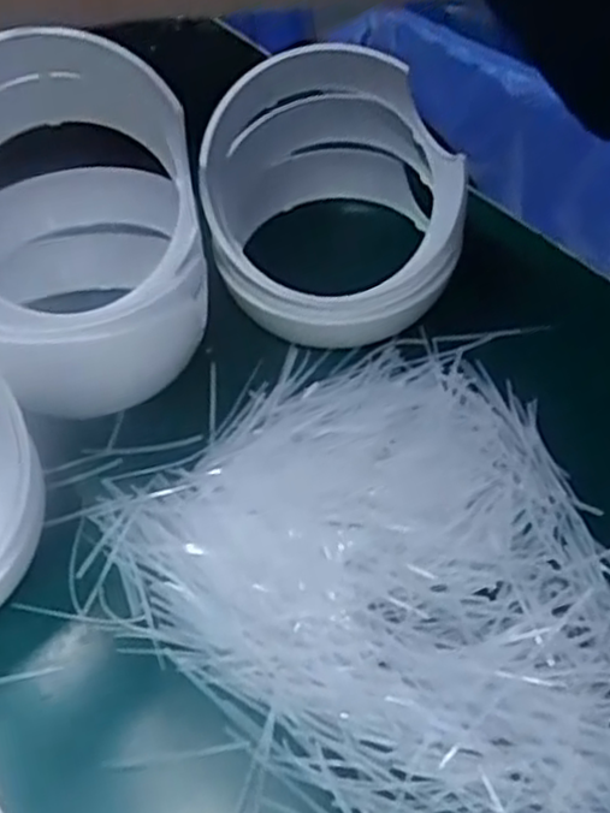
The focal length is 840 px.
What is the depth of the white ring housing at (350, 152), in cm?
39.4
